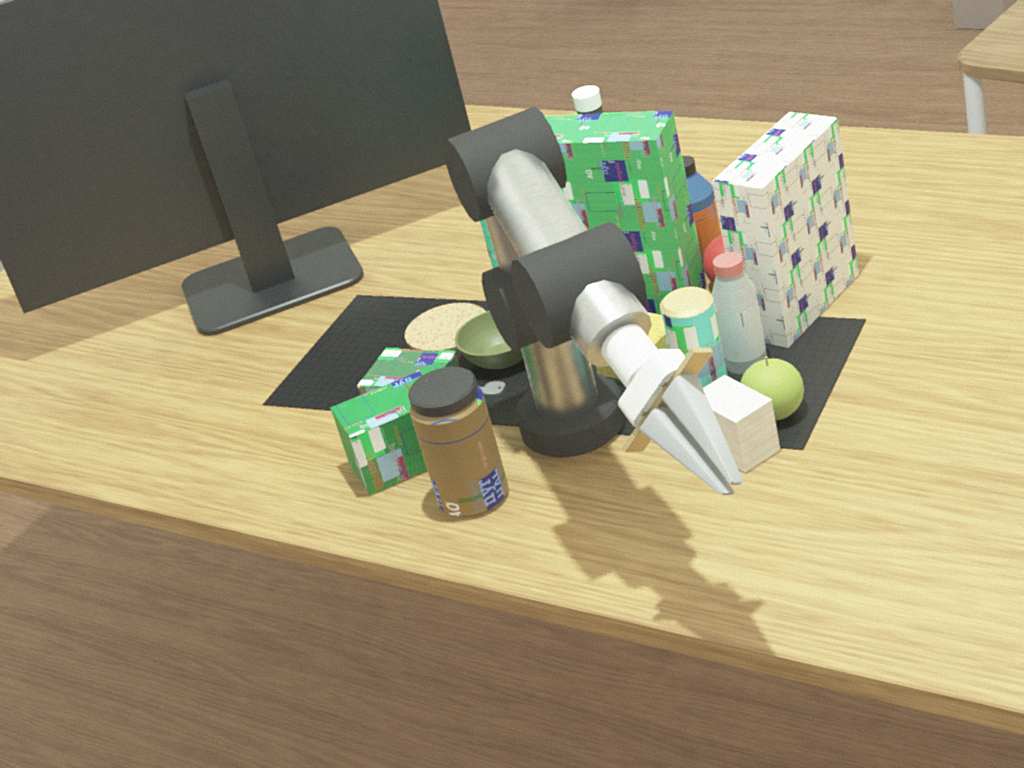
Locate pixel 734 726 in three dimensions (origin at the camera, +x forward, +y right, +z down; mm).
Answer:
(2366, 294, 453)

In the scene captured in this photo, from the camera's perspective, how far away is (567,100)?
4.110 meters

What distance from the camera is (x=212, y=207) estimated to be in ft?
7.277

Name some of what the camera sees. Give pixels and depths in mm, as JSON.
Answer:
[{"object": "key", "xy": [493, 388], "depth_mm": 1966}, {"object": "block", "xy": [744, 421], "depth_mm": 1720}]

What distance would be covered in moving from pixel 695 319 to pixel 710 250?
0.265 meters

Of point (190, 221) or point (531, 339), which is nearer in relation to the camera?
point (531, 339)

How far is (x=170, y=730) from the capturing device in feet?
8.560

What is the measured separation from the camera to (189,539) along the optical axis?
299.8cm

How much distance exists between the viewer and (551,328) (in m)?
1.533

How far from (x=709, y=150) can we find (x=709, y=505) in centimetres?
74.5

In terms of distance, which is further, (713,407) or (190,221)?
(190,221)

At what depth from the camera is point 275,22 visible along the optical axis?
2.133 metres

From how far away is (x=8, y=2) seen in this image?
6.645 ft

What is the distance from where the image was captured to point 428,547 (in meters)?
1.762

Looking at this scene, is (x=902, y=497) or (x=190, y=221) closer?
(x=902, y=497)

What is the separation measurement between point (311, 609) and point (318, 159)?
830 millimetres

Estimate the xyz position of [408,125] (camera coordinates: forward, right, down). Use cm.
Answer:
(224.9, -13.0, -32.5)

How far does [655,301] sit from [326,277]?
46.7 centimetres
